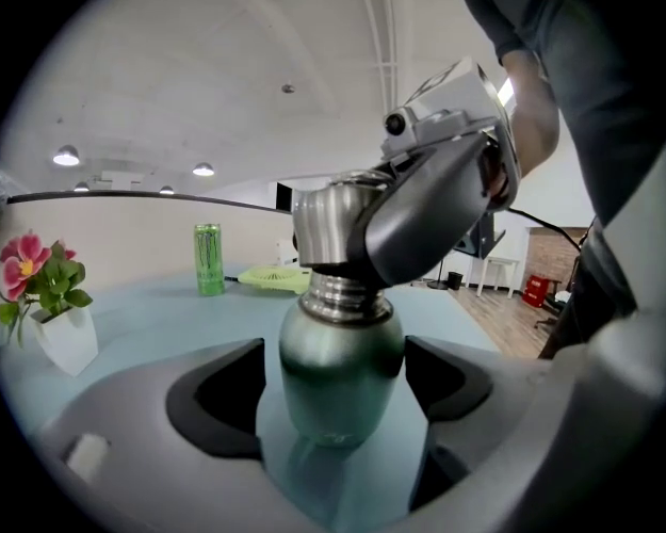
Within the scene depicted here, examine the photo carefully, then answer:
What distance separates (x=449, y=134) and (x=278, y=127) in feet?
15.115

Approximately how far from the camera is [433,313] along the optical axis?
0.264m

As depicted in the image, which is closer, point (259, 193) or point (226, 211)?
point (226, 211)

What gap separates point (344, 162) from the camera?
3.065 metres

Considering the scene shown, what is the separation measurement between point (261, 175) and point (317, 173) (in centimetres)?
159.0

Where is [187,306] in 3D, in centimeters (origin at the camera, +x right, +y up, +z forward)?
(-26.4, -7.4, 22.8)

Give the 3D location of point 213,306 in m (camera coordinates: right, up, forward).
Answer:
(-0.215, -0.073, 0.247)

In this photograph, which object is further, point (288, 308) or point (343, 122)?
point (343, 122)

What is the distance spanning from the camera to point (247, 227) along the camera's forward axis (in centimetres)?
72.0

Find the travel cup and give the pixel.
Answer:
(341, 370)

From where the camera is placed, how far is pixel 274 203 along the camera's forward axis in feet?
13.182

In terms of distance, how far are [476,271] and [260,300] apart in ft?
11.676

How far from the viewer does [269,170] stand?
356.3 cm

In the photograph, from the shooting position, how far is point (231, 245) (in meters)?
0.648

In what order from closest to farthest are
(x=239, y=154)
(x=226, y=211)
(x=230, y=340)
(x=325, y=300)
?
(x=325, y=300)
(x=230, y=340)
(x=226, y=211)
(x=239, y=154)

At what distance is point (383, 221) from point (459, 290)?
10.777ft

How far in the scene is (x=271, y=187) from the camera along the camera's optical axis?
12.457 ft

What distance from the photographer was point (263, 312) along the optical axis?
0.251 m
